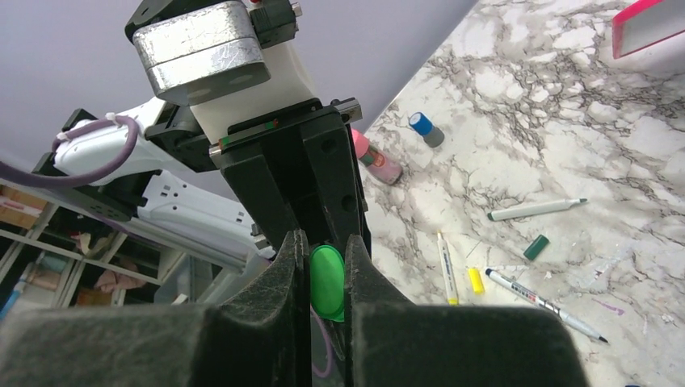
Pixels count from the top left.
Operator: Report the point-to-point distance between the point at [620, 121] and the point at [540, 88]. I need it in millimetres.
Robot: Approx. 127mm
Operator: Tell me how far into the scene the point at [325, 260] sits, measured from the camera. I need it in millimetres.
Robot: Approx. 113mm
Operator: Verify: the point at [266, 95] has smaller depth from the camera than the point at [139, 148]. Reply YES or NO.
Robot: YES
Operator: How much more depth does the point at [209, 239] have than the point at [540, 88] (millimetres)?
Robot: Approx. 296mm
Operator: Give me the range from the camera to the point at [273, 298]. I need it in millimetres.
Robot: Approx. 79mm
